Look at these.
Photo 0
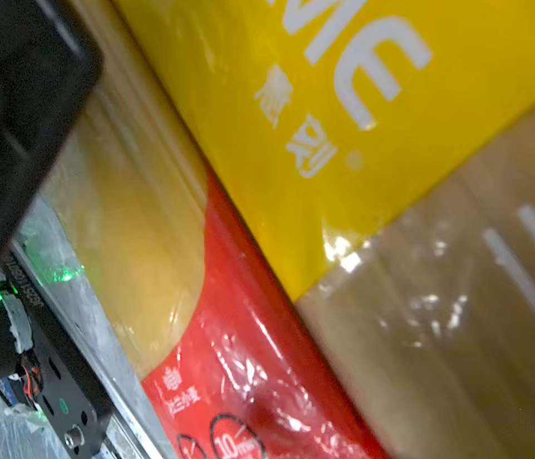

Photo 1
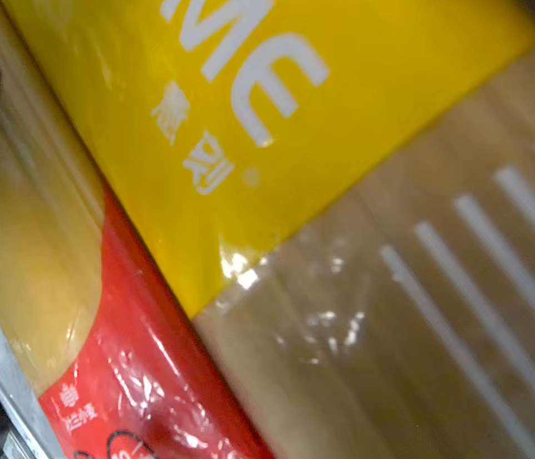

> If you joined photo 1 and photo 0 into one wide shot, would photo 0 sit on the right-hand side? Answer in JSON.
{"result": "no"}
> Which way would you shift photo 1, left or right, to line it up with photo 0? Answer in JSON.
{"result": "right"}
